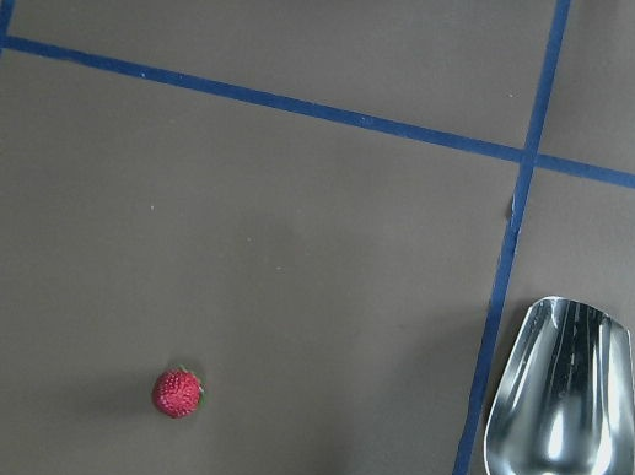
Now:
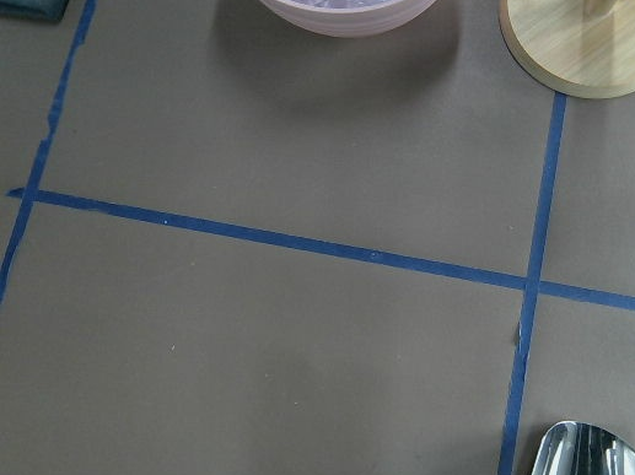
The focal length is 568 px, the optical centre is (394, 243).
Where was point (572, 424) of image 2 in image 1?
[559, 300]
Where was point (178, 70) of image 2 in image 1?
out of view
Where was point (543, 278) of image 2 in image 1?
[541, 150]
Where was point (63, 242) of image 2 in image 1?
[34, 93]
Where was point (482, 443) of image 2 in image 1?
[466, 315]
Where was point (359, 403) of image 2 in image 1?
[342, 270]
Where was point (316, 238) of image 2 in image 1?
[303, 99]
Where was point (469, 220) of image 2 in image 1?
[467, 86]
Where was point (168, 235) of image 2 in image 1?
[146, 89]
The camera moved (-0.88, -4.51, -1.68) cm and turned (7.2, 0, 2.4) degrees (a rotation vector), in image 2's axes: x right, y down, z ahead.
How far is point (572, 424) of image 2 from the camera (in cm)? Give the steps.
Match in image 1: (559, 300)
Lens distortion: small
Corrected for the turn = (559, 300) rotated by (-7.2, 0, -2.4) degrees = (566, 366)
Disparity in y = 366 − 424 = -58 px
Pixels from centre = 366 − 243 = 123 px
Depth = (focal length × move down − pixels from centre × move ahead) / disparity = (568 × (-4.51) − 123 × (-1.68)) / (-58) = (-2561.68 − (-206.64)) / (-58) = -2355.04 / (-58) = 40.6 cm
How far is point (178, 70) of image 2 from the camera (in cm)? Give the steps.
Match in image 1: out of view, so can't triangulate
Depth ≈ 46.4 cm
